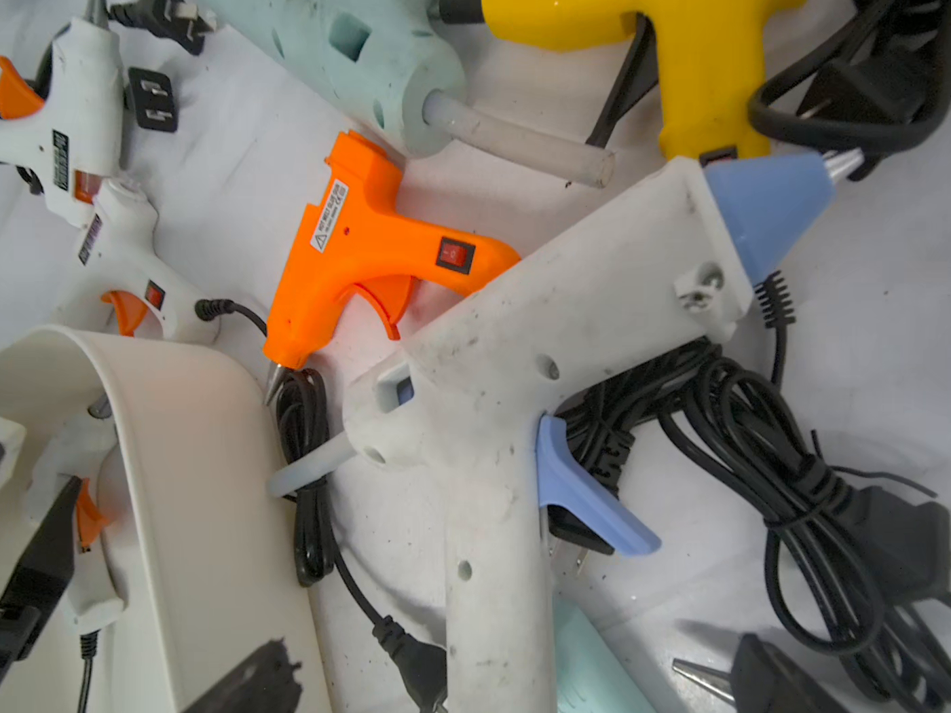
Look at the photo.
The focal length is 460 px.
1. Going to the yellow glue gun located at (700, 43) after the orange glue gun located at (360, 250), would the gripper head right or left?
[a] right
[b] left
[a] right
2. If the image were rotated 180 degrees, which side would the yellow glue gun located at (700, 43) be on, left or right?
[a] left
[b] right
[a] left
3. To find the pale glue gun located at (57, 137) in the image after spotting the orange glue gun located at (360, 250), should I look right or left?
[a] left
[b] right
[a] left
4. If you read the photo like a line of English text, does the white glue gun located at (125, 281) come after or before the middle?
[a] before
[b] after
[a] before
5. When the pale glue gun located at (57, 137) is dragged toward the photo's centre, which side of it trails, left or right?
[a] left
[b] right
[a] left
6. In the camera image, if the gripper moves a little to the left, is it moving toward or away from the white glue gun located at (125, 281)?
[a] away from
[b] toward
[b] toward
